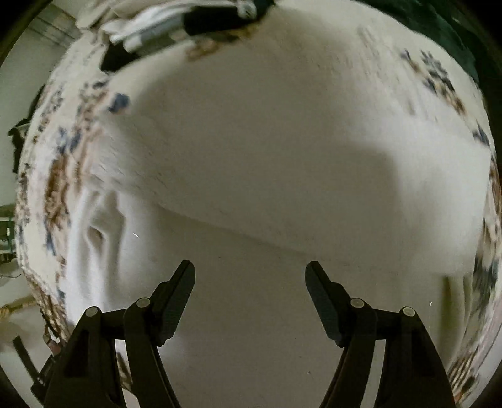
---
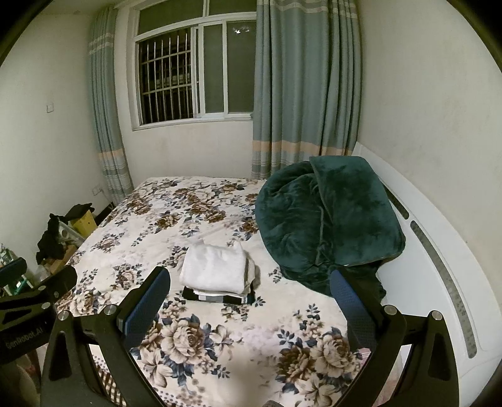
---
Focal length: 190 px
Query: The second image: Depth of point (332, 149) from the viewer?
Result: That's 1431 millimeters.
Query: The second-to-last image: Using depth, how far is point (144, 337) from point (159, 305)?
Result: Looks like 18 millimeters.
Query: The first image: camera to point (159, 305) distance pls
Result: Somewhere near 65 millimeters.
